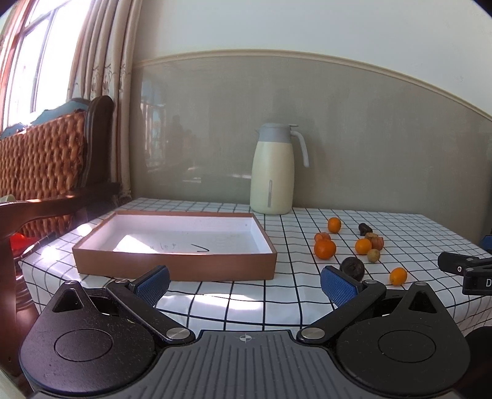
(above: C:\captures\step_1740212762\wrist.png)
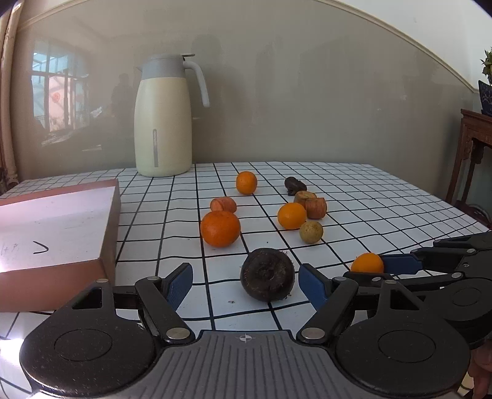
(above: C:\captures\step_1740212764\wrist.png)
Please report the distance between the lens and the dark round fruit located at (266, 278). 17 centimetres
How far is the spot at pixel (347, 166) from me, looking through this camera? 64 centimetres
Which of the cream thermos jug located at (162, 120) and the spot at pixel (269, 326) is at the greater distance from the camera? The cream thermos jug located at (162, 120)
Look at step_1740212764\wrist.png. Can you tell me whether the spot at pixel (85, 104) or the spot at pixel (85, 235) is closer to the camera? The spot at pixel (85, 235)
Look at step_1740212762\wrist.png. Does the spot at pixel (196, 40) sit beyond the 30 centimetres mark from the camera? Yes
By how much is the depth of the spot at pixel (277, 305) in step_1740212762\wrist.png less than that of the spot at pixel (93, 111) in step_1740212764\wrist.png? 19 centimetres
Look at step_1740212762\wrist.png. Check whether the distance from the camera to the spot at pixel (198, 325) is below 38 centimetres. Yes
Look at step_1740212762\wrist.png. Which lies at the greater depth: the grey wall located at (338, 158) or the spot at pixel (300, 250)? The grey wall located at (338, 158)
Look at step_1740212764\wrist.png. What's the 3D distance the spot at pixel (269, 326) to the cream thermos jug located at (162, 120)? 42 centimetres
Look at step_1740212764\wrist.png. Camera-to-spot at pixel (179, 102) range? 43 centimetres
